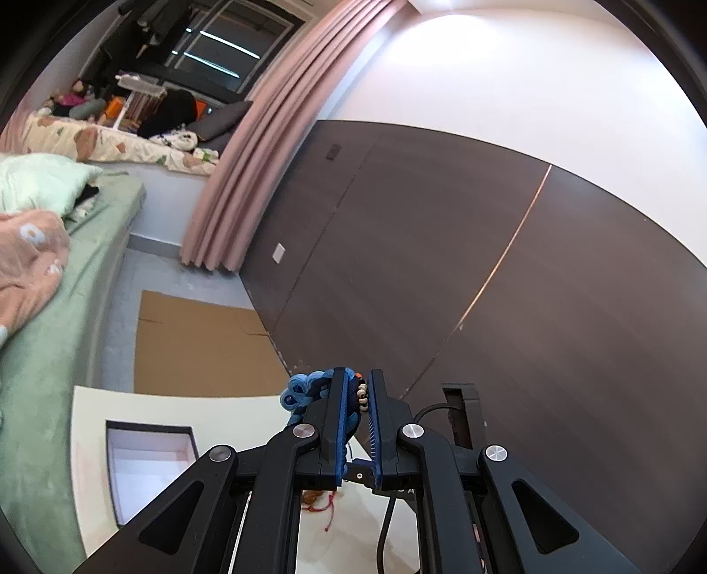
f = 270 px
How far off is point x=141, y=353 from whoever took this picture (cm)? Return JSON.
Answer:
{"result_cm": 77.0}
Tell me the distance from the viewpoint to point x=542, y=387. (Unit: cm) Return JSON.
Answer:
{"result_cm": 51.8}
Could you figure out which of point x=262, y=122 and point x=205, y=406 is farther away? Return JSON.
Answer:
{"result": "point x=262, y=122"}
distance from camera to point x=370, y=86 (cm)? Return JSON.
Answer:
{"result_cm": 118.4}
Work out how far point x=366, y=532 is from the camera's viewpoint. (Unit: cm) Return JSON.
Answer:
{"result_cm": 27.2}
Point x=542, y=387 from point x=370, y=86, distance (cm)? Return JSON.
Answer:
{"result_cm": 164.6}
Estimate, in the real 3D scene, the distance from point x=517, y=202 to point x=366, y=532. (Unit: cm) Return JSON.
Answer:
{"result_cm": 81.0}
